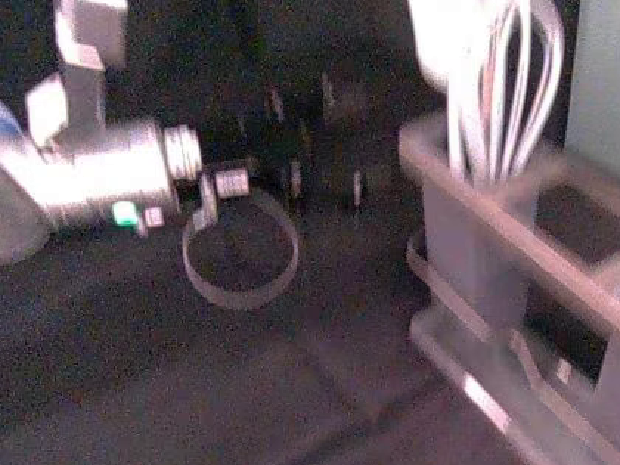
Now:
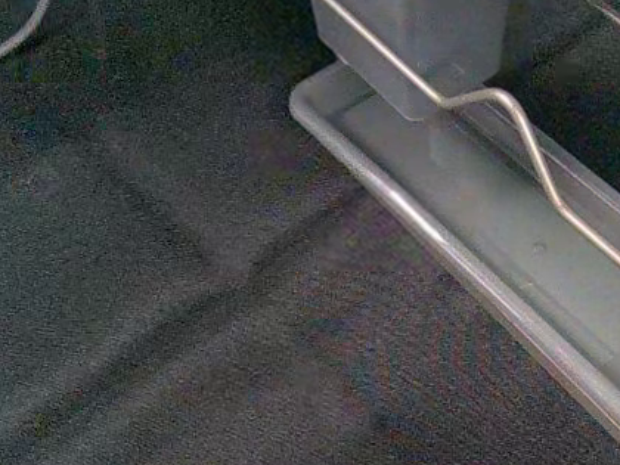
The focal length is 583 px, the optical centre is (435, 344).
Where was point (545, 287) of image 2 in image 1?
[544, 434]
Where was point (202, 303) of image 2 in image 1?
[348, 432]
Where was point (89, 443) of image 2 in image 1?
out of view
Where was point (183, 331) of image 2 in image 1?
[336, 447]
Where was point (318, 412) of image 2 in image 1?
out of view
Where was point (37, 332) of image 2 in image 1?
[255, 442]
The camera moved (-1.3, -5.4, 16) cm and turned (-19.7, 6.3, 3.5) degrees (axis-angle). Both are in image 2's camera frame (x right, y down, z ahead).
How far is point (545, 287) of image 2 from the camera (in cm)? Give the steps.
Same point in image 1: (544, 434)
Lens distortion: small
With the camera's turn undone = (544, 434) rotated by (19.7, -6.3, -3.5) degrees = (478, 227)
Disparity in x = 478 - 545 = -67 px
Pixels from centre = 478 - 435 = 43 px
Depth = (focal length * move right - pixels from centre * move ahead) / disparity = (583 * (-1.3) - 43 * 16) / (-67) = (-757.9 - 688) / (-67) = -1445.9 / (-67) = 21.6 cm
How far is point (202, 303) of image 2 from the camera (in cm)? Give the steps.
Same point in image 1: (348, 432)
Lens distortion: small
With the camera's turn undone = (348, 432) rotated by (19.7, -6.3, -3.5) degrees = (279, 236)
Disparity in x = 279 - 202 = 77 px
Pixels from centre = 279 - 435 = -156 px
Depth = (focal length * move right - pixels from centre * move ahead) / disparity = (583 * (-1.3) - (-156) * 16) / 77 = (-757.9 - (-2496)) / 77 = 1738.1 / 77 = 22.6 cm
